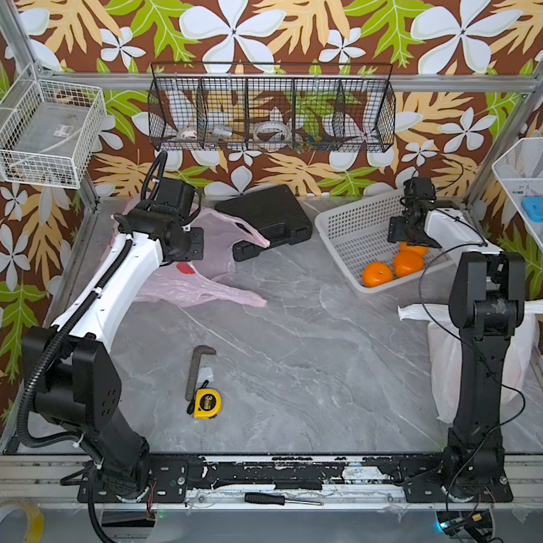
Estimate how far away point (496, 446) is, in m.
0.657
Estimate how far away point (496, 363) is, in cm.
63.9
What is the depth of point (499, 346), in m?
0.633
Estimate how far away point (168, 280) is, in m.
0.847
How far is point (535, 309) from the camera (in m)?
0.782
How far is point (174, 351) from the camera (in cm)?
92.9
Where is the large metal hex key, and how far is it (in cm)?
(198, 351), 91.5 cm
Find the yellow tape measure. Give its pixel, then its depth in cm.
(208, 405), 82.3 cm
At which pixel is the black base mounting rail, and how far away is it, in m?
(421, 477), 0.747 m
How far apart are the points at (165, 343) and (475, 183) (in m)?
1.007
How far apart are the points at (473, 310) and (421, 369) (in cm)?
33.5
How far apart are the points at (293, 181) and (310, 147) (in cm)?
27.2
